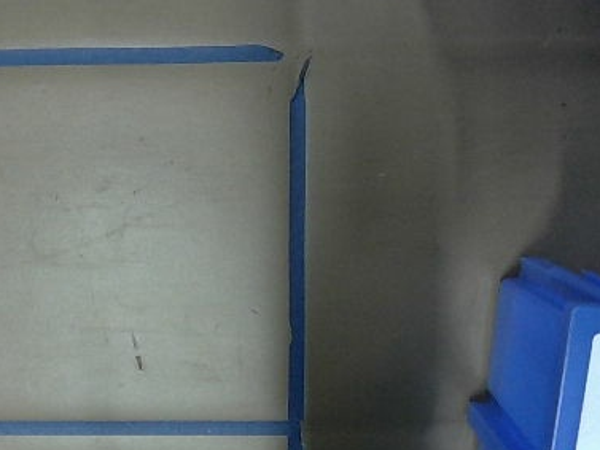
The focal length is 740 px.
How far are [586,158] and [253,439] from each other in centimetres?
27.2

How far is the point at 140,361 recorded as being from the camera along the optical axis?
0.468 m

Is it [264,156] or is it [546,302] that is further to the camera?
[264,156]

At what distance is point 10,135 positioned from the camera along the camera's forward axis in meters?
0.446

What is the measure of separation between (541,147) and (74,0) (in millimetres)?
295

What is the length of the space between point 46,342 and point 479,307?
27.7cm

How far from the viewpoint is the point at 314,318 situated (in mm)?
467

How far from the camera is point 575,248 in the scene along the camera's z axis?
1.528 feet

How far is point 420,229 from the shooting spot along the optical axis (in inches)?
18.16

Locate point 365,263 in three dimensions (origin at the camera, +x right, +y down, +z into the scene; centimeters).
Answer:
(4.1, 2.4, 46.3)

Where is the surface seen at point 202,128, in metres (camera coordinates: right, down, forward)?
(-0.059, -0.059, 0.449)

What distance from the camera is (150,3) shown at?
0.438 m

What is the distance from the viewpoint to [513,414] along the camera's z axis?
43.4 centimetres

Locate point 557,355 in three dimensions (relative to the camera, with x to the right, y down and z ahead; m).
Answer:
(0.123, 0.063, 0.360)

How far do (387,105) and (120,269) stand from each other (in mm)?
194

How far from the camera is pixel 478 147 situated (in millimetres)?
455

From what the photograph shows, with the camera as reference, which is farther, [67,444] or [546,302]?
[67,444]

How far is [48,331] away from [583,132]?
0.354 meters

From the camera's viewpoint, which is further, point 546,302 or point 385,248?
point 385,248

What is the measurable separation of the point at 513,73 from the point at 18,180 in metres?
0.308

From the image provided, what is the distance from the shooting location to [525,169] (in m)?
0.458
